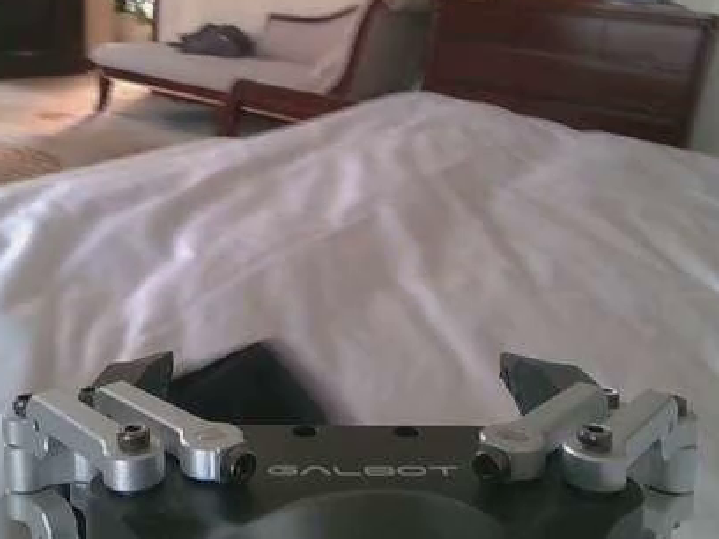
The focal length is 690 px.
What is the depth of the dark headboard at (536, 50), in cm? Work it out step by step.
Physical span ≈ 110.9 cm
Opposite edges: (434, 31), (702, 81)
Span in pixels = √((702 - 434)² + (81 - 31)²) = 273 px
Depth = focal length × physical span / span in pixels = 690 × 110.9 / 273 = 280.3 cm
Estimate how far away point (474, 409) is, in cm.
47.7
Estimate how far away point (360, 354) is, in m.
0.53
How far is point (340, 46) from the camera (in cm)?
318.9
